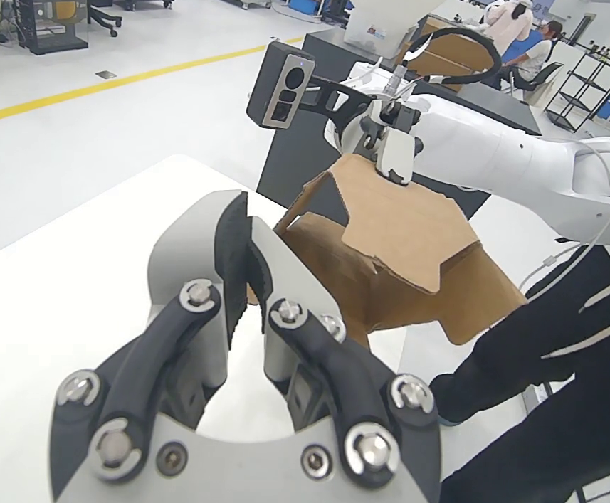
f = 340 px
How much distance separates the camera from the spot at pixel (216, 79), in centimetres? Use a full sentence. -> Measured from the camera, the spot at pixel (216, 79) is 275.0cm away.
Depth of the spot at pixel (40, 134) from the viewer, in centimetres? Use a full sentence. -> Along the camera's viewing axis, the spot at pixel (40, 134) is 154.8cm out.
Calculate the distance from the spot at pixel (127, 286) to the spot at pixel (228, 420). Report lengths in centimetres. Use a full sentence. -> As the crow flies, the spot at pixel (127, 286) to the spot at pixel (228, 420) is 24.0cm.
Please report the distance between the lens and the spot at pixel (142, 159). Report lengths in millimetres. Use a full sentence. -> The depth of the spot at pixel (142, 159) is 1714mm.
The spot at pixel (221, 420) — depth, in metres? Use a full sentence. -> Looking through the camera, the spot at pixel (221, 420) is about 0.416m away.
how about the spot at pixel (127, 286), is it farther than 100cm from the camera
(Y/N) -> N
